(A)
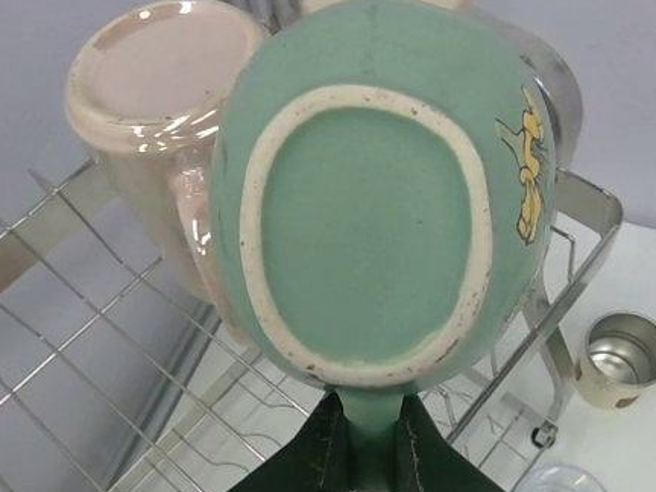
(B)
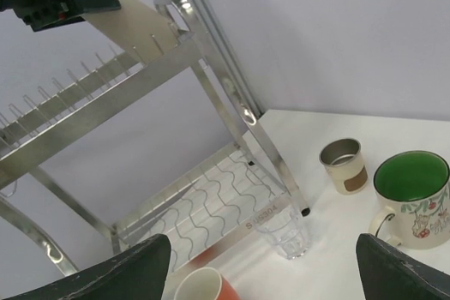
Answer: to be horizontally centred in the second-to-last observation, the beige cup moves right.
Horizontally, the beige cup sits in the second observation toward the right.
